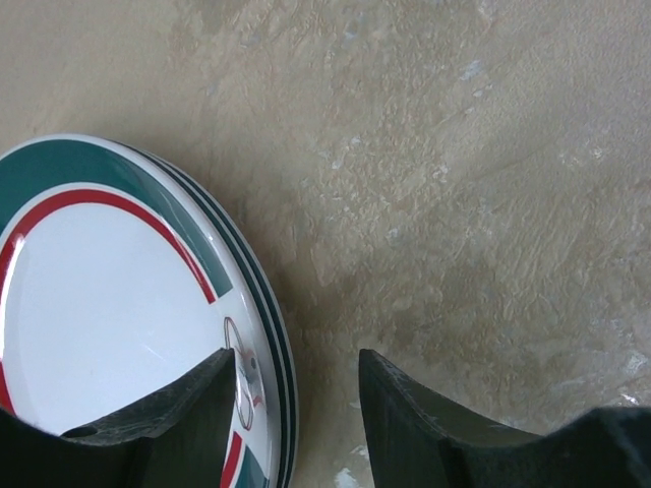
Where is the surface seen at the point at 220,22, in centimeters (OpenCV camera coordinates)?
(-4.3, -9.0, 17.7)

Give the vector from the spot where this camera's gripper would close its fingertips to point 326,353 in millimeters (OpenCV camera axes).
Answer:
(11, 4, 25)

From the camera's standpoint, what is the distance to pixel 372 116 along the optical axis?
0.156 metres

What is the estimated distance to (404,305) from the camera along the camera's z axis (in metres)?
0.156

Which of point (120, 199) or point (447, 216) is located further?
point (120, 199)

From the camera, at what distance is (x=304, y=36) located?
163mm

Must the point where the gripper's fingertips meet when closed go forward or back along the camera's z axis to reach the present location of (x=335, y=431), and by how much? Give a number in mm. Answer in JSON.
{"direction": "forward", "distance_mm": 26}

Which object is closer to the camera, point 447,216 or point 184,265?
point 447,216

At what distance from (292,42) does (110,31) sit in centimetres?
9.8

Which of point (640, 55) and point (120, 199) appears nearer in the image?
point (640, 55)

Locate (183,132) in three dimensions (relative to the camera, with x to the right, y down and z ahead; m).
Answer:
(-0.062, -0.048, 0.189)

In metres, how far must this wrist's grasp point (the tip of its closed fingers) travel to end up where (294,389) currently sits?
0.012

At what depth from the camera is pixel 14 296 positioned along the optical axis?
20.9cm

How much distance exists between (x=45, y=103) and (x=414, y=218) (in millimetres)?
202

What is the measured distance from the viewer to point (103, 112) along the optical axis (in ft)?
0.679

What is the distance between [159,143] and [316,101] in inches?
3.08

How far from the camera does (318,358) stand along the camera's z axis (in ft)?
0.562

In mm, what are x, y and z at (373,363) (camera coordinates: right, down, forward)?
(13, 32, 120)

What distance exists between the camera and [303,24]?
0.536 feet

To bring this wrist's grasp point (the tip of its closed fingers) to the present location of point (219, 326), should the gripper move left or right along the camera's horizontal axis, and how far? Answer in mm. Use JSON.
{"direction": "left", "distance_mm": 30}

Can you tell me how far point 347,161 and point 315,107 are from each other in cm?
2.4

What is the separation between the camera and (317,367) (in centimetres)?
17.2

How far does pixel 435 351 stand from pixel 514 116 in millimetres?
80

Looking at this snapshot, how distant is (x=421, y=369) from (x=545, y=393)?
0.127 ft

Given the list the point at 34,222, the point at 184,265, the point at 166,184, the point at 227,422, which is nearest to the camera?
the point at 227,422

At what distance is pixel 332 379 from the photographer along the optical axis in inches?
6.69

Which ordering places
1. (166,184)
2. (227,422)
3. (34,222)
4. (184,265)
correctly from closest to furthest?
(227,422), (166,184), (184,265), (34,222)
